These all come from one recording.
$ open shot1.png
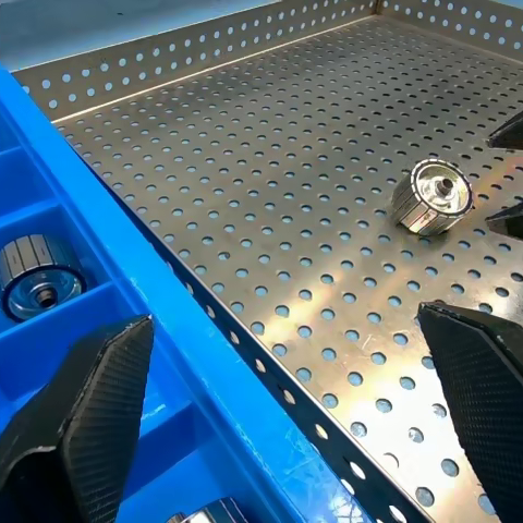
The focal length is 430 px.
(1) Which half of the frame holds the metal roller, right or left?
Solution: right
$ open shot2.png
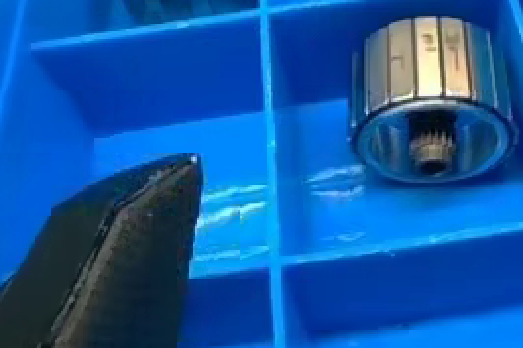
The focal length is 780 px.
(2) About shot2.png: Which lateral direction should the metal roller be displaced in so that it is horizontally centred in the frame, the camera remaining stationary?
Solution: left
